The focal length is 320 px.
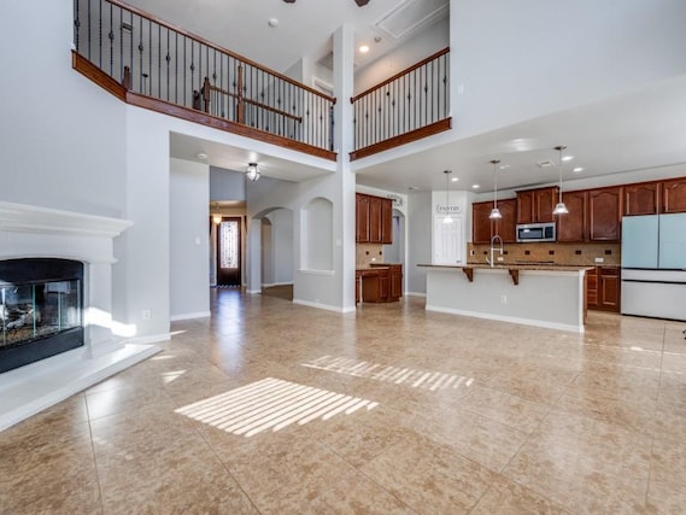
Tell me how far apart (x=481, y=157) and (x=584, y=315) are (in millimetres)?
2962

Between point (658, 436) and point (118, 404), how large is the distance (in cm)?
369

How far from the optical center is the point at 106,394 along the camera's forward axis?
2.58m

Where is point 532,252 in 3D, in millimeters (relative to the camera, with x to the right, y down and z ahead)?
(4377, -111, 7540)

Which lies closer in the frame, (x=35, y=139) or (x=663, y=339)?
(x=35, y=139)

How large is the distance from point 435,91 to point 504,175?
2174 millimetres

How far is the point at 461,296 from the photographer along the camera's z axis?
19.7 ft

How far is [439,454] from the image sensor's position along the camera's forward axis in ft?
6.04

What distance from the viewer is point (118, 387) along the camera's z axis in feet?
8.92

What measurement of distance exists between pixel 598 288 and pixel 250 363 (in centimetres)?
661

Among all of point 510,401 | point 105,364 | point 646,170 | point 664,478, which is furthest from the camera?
point 646,170

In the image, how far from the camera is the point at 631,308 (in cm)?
588

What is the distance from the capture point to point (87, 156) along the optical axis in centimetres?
328

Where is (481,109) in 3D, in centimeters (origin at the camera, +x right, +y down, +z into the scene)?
(179, -193, 421)

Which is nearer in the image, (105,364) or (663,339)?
(105,364)

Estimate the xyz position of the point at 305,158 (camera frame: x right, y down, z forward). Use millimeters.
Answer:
(-686, -1790, 5799)

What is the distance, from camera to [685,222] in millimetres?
5351

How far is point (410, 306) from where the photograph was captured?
6.91m

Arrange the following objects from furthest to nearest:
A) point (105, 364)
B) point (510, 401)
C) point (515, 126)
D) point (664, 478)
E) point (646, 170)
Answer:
point (646, 170), point (515, 126), point (105, 364), point (510, 401), point (664, 478)

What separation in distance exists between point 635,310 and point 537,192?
9.43ft

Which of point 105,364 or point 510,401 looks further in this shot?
point 105,364

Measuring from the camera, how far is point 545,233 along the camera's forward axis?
7.02 meters

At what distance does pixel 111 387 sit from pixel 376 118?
235 inches
